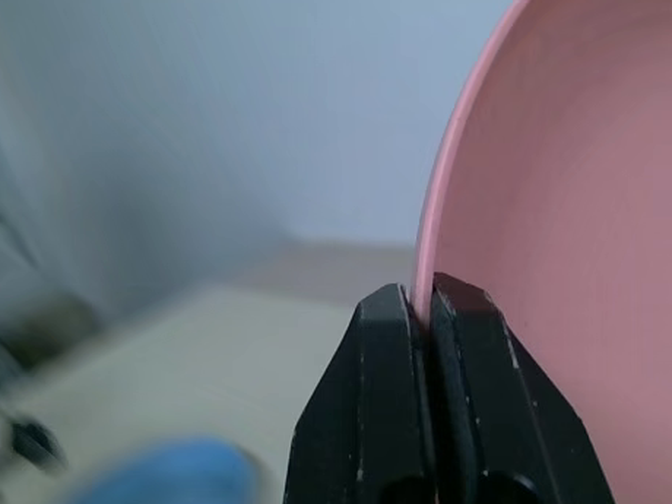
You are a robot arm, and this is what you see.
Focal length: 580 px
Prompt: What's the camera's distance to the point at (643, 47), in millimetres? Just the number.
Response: 125

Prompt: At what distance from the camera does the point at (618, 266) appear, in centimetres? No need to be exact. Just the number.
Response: 12

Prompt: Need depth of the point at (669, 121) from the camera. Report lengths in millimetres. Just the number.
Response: 129

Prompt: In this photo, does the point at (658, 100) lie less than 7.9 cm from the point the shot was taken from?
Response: No.

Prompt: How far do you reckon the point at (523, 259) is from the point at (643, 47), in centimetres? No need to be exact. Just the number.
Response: 6

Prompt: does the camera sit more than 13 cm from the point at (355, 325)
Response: No.

